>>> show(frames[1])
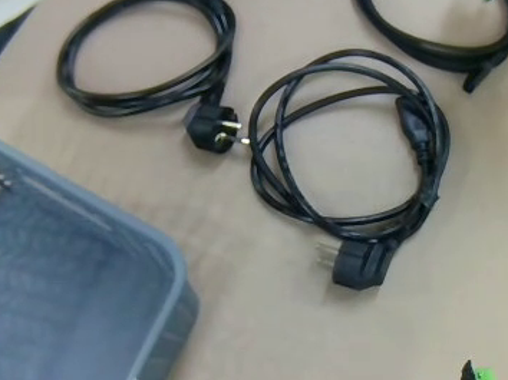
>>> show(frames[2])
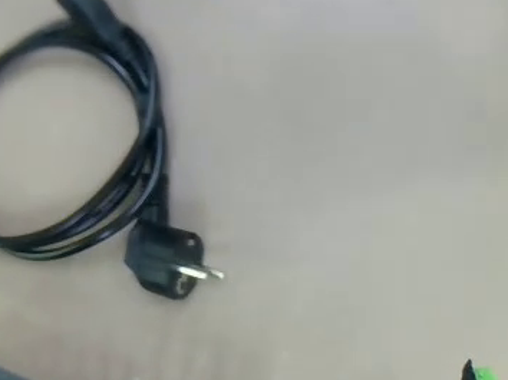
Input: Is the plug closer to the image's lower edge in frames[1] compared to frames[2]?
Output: no
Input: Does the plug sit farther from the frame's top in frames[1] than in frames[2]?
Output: no
